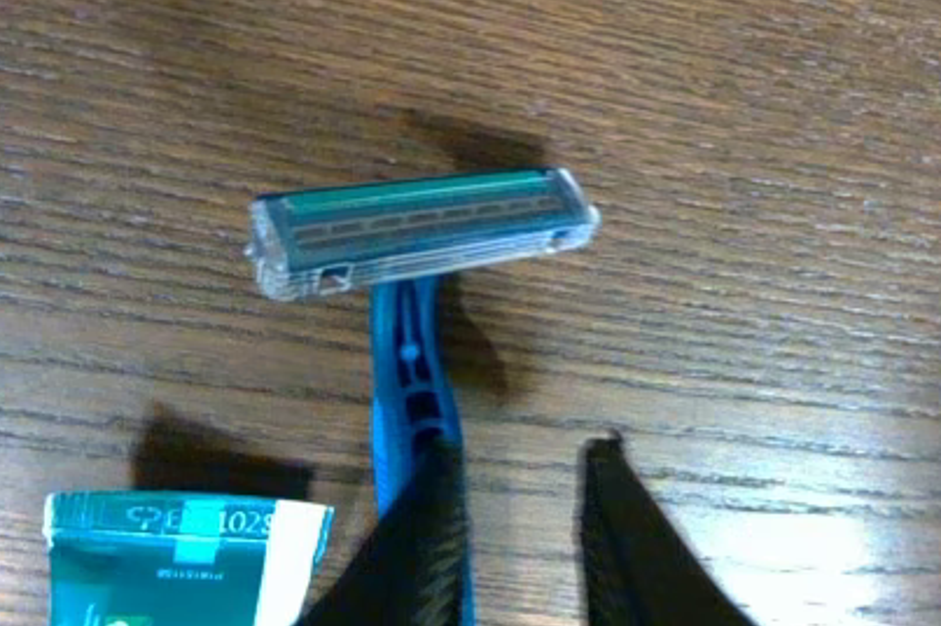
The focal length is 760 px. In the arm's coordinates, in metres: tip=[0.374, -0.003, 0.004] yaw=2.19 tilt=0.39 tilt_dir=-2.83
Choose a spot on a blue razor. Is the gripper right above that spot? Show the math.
Blue razor: at (374, 234)
Going straight down, the gripper lands at: (509, 433)
Gap right in the image ≈ -0.018 m
Gap up in the image ≈ 0.031 m
Image right, in the arm's axes = (cos(yaw), sin(yaw)) = (cos(2.19), sin(2.19)) = (-0.580, 0.814)
Image up, in the arm's axes = (-sin(yaw), cos(yaw)) = (-0.814, -0.580)
Move = gap right × image right + gap up × image up = -0.018 × (-0.580, 0.814) + 0.031 × (-0.814, -0.580) = (-0.015, -0.033) m
Goal = tip + move = (0.374, -0.003) + (-0.015, -0.033) = (0.359, -0.036) m
Length of the move = √((-0.015)² + (-0.033)²) = 0.036 m
Lined up (within 0.02 m)? 0.036 ≥ 0.02, so no
